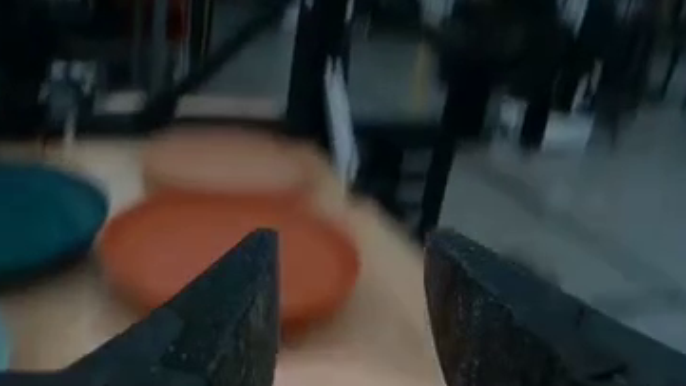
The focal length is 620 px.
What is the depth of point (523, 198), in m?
2.745
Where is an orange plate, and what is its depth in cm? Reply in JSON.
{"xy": [223, 160], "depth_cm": 69.8}
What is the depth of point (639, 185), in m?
3.127
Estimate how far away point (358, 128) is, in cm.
81.3
